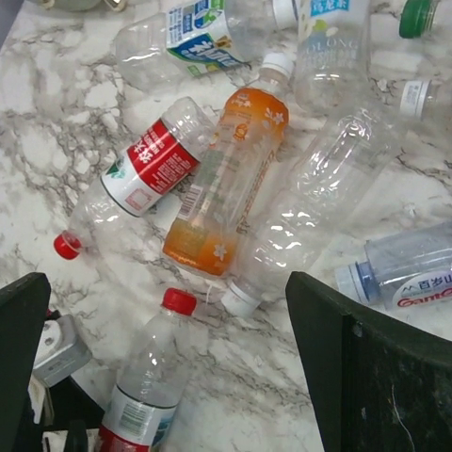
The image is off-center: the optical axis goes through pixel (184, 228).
- How would the fingertips need to move, in meters along the camera axes x right, y up, z backward, to reach the red label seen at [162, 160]? Give x, y, z.
= [-0.015, 0.087, -0.260]
